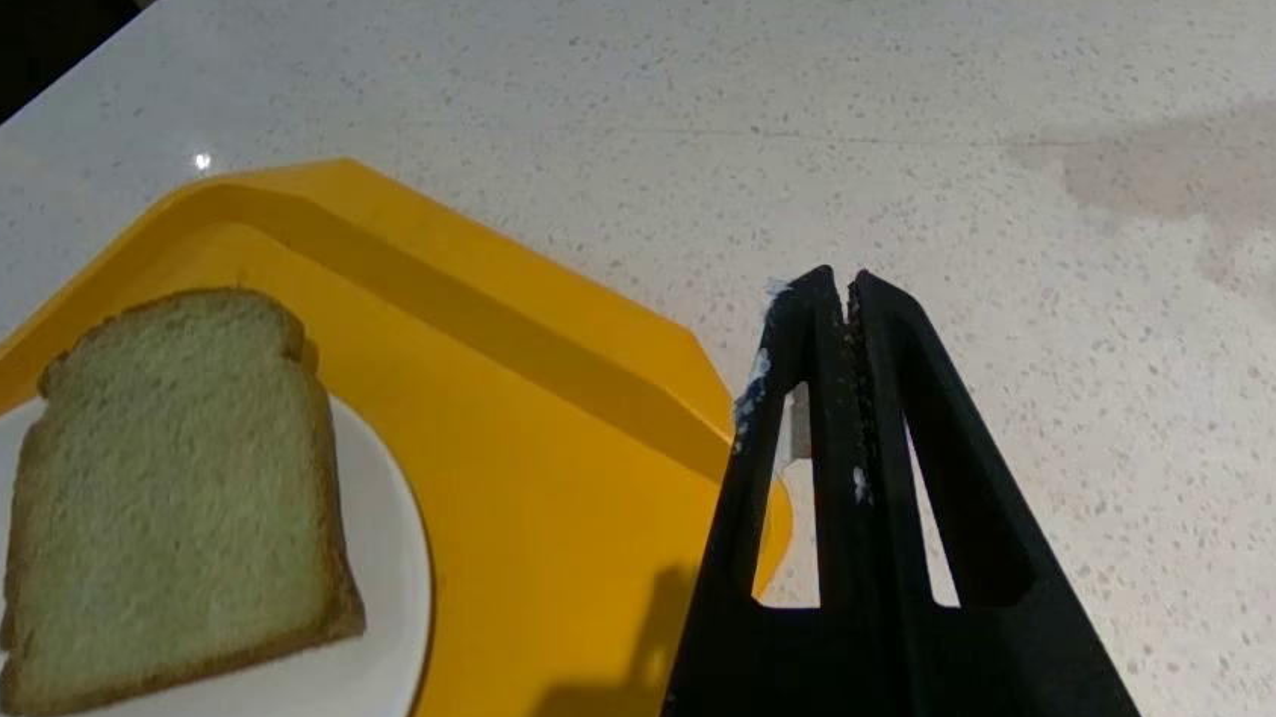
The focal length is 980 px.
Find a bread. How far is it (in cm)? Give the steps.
Location: (167, 495)
Edge pixels: (9, 522), (336, 469)
Span in pixels = √((336 - 9)² + (522 - 469)²) = 331 px
Physical span ≈ 11.0 cm
Distance from the camera = focal length · physical span / span in pixels = 980 · 11.0 / 331 = 32.6 cm
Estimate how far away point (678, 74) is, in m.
0.464
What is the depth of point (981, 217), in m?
0.421
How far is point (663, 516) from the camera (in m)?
0.355
